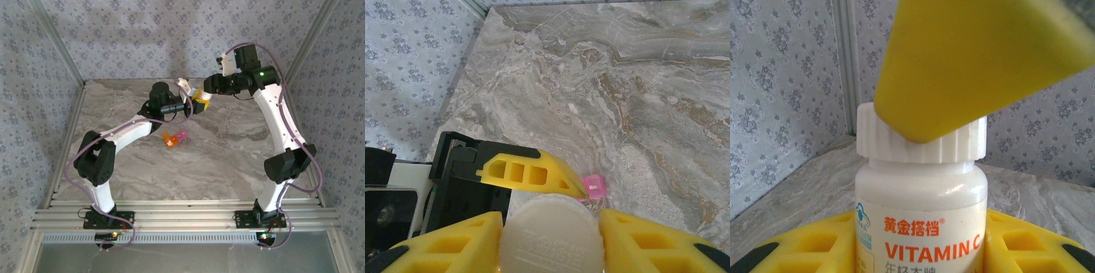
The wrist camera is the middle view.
The straight-line distance between the gripper tips and the ribbed white cap near (549, 242) is 1.1 cm.
